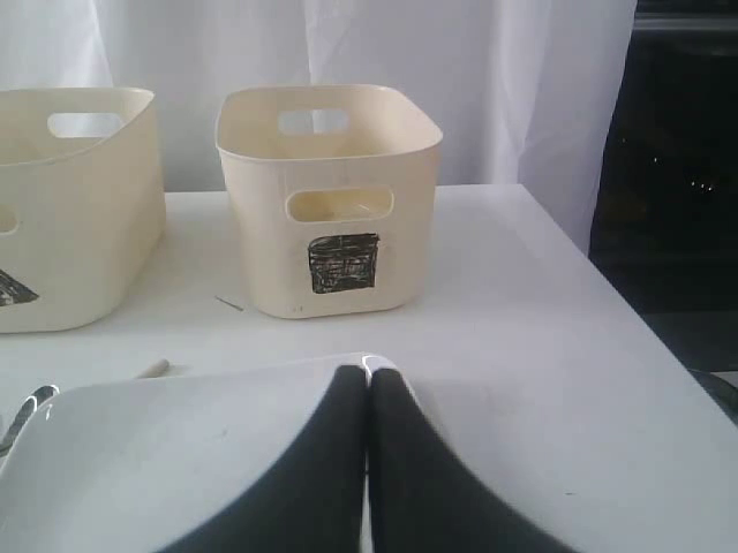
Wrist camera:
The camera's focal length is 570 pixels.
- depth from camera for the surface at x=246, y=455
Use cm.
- Depth: 34.0 centimeters.
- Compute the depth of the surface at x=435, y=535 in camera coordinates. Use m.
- Looks like 0.062 meters.
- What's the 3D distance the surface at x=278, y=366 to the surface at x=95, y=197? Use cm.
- Roughly 18.2 centimeters.
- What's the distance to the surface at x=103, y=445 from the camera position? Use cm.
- Close to 34.8 centimeters.
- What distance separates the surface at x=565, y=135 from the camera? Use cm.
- Approximately 77.2 centimeters.
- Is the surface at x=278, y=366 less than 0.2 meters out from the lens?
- nope
